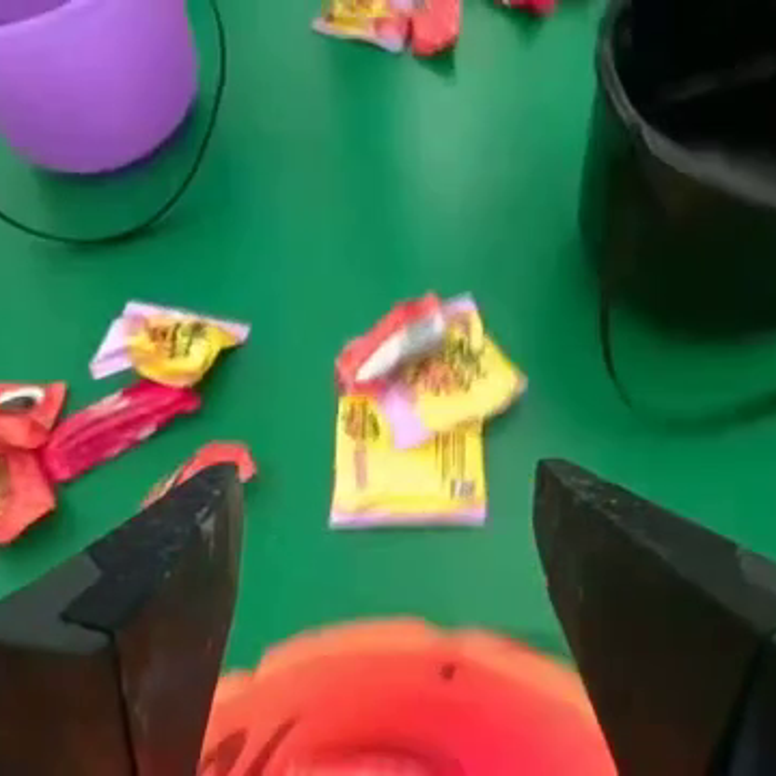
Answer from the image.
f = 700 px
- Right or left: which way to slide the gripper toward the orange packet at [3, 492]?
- Left, I think.
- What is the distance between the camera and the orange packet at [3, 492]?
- Approximately 0.373 metres.
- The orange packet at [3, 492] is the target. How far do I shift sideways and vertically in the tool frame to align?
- Move the gripper 0.180 metres to the left and 0.129 metres down.
